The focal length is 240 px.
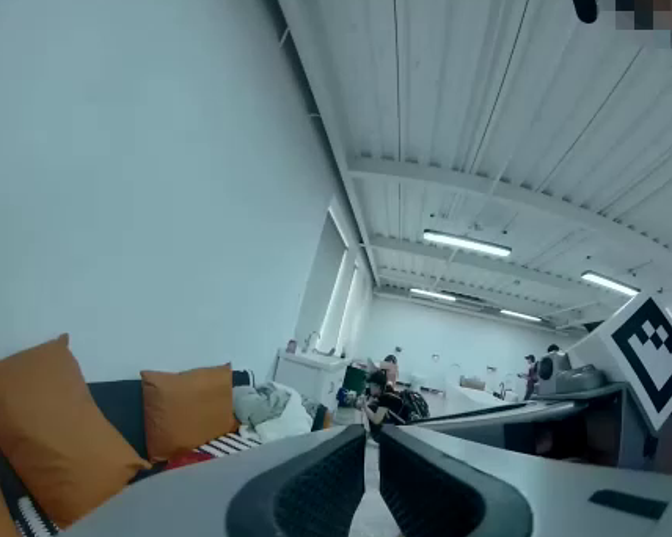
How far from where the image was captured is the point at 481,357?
365.2cm

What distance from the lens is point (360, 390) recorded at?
2.760m

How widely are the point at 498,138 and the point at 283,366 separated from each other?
267.5 centimetres

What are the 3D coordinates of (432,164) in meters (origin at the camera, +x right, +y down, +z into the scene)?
(0.918, -1.067, 2.171)

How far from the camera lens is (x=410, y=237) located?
367.5cm

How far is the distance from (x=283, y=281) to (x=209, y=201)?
3.123ft

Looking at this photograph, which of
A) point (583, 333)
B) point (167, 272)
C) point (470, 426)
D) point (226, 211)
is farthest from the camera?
point (583, 333)

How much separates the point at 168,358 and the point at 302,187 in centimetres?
158.9

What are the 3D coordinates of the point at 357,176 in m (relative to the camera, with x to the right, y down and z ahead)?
(0.206, -0.980, 2.478)

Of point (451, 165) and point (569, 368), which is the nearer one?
point (569, 368)

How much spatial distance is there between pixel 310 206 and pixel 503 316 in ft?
13.241

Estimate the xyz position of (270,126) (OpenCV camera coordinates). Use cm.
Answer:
(-44.3, -93.6, 148.4)

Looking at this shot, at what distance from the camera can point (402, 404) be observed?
6.554ft

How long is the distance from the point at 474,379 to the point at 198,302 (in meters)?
4.441

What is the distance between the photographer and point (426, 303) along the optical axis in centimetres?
432.2

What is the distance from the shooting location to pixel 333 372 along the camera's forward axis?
84.17 inches

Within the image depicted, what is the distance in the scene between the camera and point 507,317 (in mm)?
3729

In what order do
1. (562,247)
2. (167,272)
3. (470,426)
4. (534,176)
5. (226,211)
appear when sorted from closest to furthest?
(470,426) → (167,272) → (226,211) → (534,176) → (562,247)

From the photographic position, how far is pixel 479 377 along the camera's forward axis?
11.601 ft

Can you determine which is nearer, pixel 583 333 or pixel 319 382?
pixel 319 382

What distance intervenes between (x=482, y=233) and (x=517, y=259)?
878 millimetres

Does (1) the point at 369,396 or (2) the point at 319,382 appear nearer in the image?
(2) the point at 319,382

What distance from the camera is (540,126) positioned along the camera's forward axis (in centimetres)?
127.9
